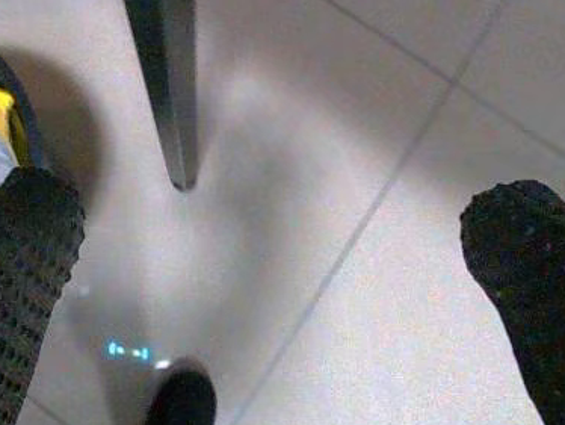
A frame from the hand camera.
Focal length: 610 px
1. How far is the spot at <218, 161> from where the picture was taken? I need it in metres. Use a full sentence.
Looking through the camera, the spot at <218, 161> is about 0.668 metres away.
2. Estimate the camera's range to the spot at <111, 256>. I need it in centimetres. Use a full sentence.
Seen from the camera, the spot at <111, 256> lies at a depth of 64.4 centimetres.
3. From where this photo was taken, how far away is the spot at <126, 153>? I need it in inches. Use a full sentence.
Measured from the camera, the spot at <126, 153> is 25.8 inches away.
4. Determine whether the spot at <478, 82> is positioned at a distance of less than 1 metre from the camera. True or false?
true
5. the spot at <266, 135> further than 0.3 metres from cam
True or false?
true
